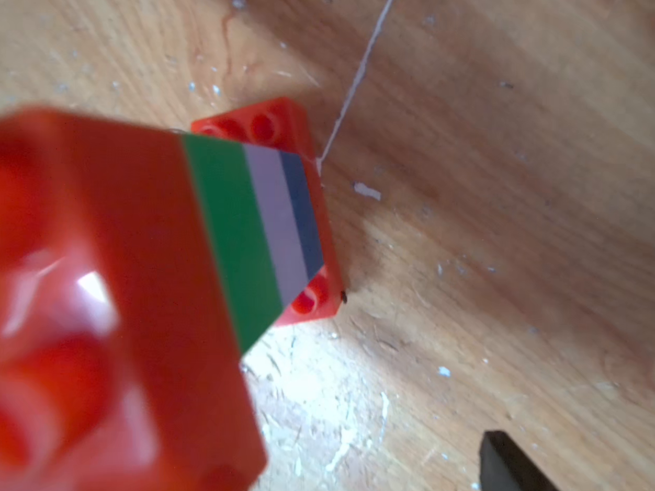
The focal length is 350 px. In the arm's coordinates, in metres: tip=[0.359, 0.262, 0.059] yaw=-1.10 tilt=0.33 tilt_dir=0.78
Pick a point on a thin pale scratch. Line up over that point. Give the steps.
Thin pale scratch: at (362, 69)
Where the gripper would land: (377, 373)
Error right in the picture ~ -0.006 m
Error up in the picture ~ 0.103 m
Picture right, in the arm's axes = (cos(yaw), sin(yaw)) = (cos(-1.10), sin(-1.10)) = (0.454, -0.891)
Picture up, in the arm's axes = (-sin(yaw), cos(yaw)) = (0.891, 0.454)
Move = error right * picture right + error up * picture up = -0.006 * (0.454, -0.891) + 0.103 * (0.891, 0.454) = (0.089, 0.052) m
Goal = tip + move = (0.359, 0.262) + (0.089, 0.052) = (0.448, 0.314) m
Length of the move = sqrt(0.089**2 + 0.052**2) = 0.103 m
Already lined up (within 0.02 m)? 0.103 >= 0.02, so no
